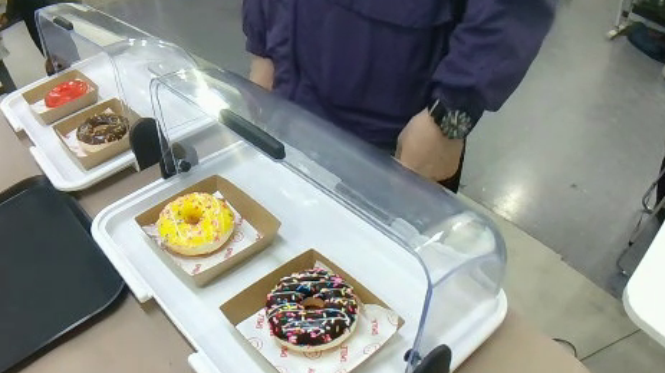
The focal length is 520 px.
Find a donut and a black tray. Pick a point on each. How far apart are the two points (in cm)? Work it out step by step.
Donut: pixel (313, 306), depth ≈ 51.0 cm
Black tray: pixel (16, 274), depth ≈ 64.3 cm
Difference across the image ≈ 38.3 cm
Depth difference = 64.3 - 51.0 = 13.3 cm
Distance = sqrt(difference across the image^2 + depth difference^2) = sqrt(38.3^2 + 13.3^2) = 40.5 cm
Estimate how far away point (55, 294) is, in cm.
60.9
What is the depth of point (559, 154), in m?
1.954
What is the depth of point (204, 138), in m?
0.700
